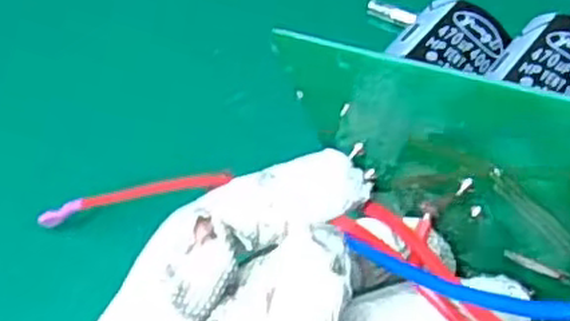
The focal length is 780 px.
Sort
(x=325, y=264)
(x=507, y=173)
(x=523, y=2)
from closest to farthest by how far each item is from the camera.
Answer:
(x=325, y=264) → (x=507, y=173) → (x=523, y=2)

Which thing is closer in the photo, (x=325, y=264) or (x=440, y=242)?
(x=325, y=264)

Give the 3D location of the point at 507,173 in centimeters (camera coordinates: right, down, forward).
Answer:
(6.0, 0.4, 20.6)

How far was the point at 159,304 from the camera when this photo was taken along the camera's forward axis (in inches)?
7.14

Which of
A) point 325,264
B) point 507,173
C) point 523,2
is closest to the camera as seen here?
point 325,264

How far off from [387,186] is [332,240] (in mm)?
51

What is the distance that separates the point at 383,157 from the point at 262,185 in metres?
0.037

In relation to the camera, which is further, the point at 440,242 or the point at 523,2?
the point at 523,2

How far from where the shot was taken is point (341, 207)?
0.682ft

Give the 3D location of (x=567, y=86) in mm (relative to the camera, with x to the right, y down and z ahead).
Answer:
(69, -18, 183)

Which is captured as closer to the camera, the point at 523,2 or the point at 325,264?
the point at 325,264

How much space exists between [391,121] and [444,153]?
0.018 meters

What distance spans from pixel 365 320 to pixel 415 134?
5.4 centimetres

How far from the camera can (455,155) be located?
0.702ft

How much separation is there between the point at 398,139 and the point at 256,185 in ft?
0.143

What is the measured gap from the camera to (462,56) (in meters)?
0.210

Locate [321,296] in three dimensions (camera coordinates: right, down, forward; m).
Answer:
(0.008, 0.028, 0.165)

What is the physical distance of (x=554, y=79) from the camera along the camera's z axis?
7.22 inches

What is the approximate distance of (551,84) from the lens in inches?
7.23

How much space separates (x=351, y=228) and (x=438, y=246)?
0.024m

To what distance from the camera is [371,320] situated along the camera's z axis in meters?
0.200

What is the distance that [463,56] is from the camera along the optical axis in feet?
0.689

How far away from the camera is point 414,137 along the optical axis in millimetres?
218
